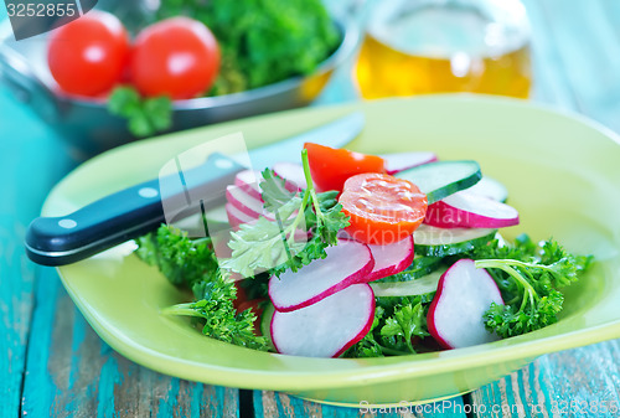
Tell me how wide the cherry tomato at (175, 58) is. (Unit: cm) The cherry tomato at (175, 58) is roughly 4.3 cm across.
What's the distance to the knife from the camera position? (Unit: cm) The z-distance from the camera to the knife is 41.1 cm.
Give your best guess for how wide the radish slice at (325, 324) is. (Unit: cm) To grasp the radish slice at (325, 324), the gripper must open about 3.7 cm.
I want to know how far the curly parsley sprig at (287, 228) is from the camera. (Unit: cm) Looking through the camera, the curly parsley sprig at (287, 228) is about 36.5 cm away.
